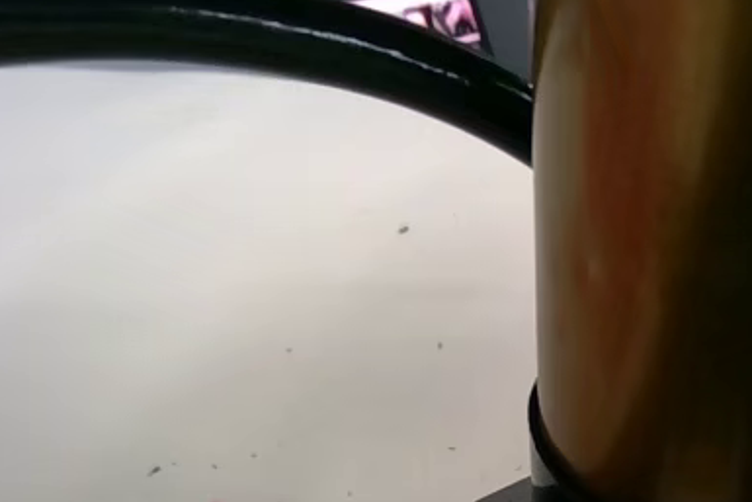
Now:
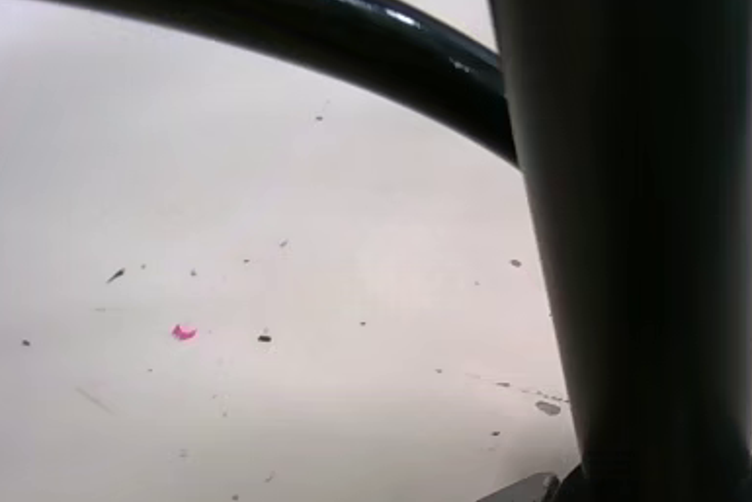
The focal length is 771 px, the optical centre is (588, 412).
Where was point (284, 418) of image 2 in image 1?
out of view
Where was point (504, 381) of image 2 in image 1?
out of view
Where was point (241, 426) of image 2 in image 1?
out of view
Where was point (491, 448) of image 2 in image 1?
out of view
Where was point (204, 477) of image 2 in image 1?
out of view
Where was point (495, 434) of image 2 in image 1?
out of view
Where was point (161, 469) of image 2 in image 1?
out of view
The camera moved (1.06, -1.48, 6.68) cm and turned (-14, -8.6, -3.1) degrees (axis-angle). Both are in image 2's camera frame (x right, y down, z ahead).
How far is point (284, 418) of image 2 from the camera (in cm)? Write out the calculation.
Same point in image 1: out of view, so can't triangulate
Depth ~ 12.8 cm
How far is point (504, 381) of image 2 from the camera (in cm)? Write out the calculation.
Same point in image 1: out of view, so can't triangulate
Depth ~ 13.2 cm
